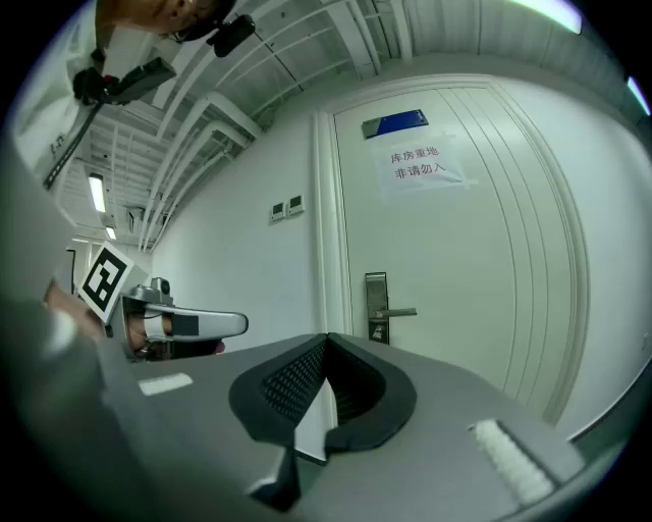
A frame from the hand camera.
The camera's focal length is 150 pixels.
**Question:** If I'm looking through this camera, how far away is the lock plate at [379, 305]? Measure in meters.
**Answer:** 0.483 meters

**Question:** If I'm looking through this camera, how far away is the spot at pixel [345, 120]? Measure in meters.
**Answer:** 0.618 meters

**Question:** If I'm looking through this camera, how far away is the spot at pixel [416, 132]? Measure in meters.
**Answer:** 0.466 meters

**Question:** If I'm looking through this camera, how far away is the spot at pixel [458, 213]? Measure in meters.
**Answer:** 0.398 meters

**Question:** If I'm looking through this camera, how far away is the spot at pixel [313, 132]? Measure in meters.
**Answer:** 0.688 meters

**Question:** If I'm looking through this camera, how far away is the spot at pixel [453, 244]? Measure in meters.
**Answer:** 0.403 meters

